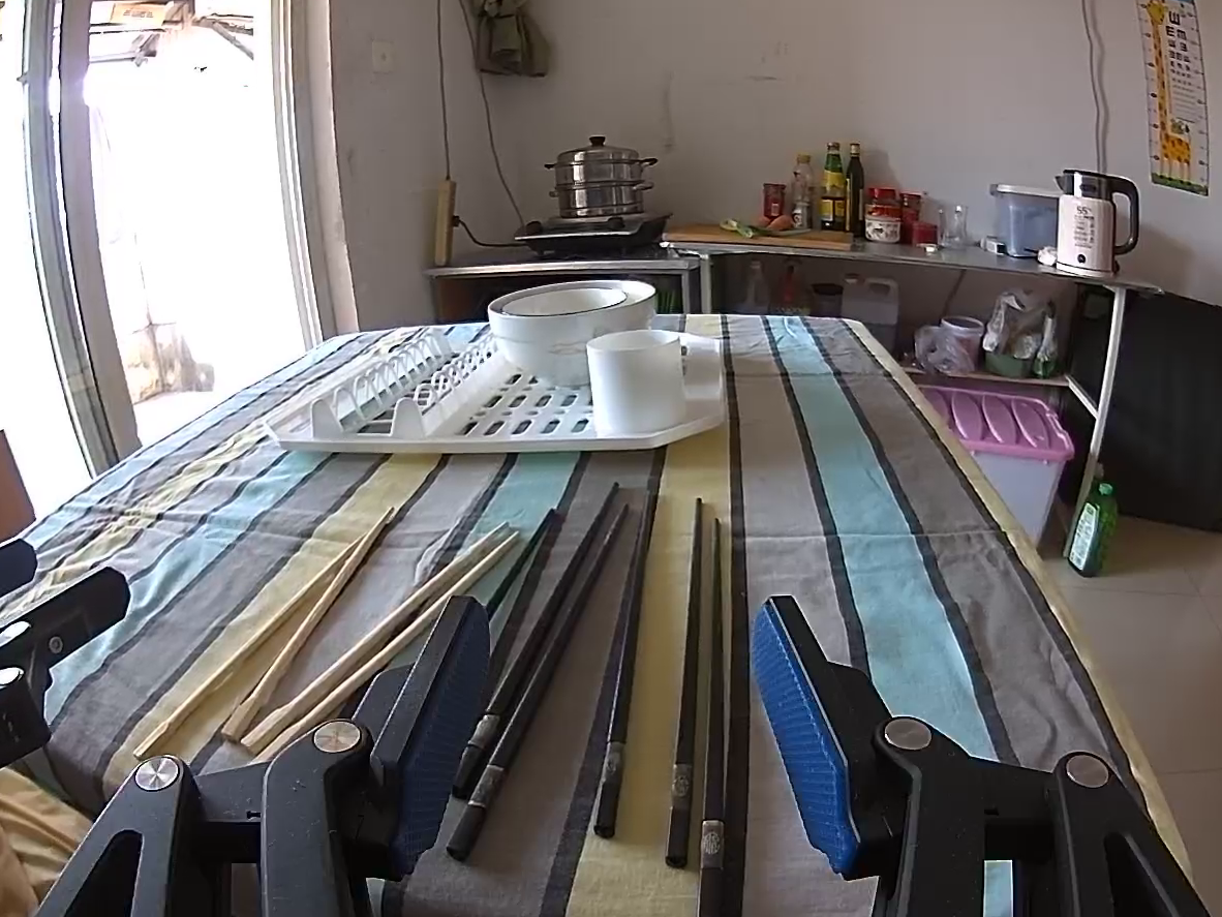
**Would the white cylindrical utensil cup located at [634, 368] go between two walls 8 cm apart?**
Yes.

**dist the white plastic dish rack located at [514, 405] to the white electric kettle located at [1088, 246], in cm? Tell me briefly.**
About 130.1 cm, straight-line.

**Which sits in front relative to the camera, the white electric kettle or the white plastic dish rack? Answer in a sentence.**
That's the white plastic dish rack.

